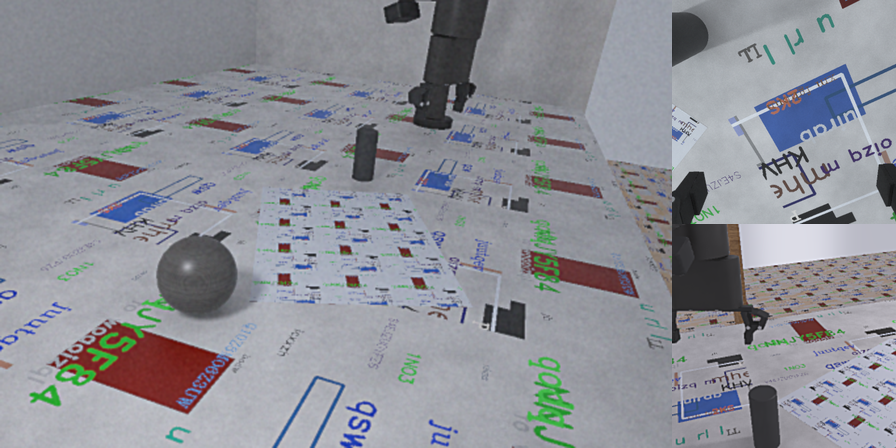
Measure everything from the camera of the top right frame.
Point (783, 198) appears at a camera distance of 0.28 m.
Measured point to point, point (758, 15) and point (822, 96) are 0.09 m apart.
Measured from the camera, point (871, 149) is 0.26 m away.
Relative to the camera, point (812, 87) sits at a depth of 0.24 m.
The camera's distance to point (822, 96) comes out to 0.24 m.
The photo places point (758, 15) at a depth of 0.21 m.
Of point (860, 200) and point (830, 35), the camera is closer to point (830, 35).
